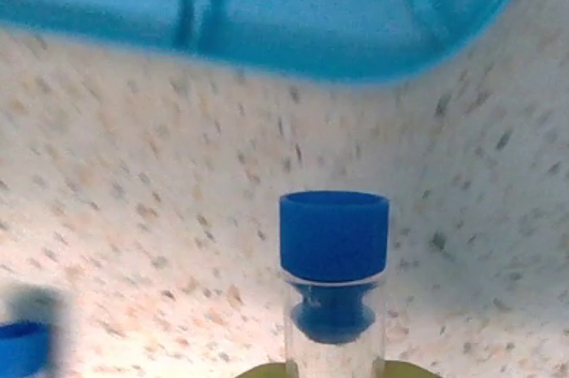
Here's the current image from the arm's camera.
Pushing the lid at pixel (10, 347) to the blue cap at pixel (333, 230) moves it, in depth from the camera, closer
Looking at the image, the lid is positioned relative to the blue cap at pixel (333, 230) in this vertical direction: down.
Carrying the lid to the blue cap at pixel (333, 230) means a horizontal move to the right in the frame.
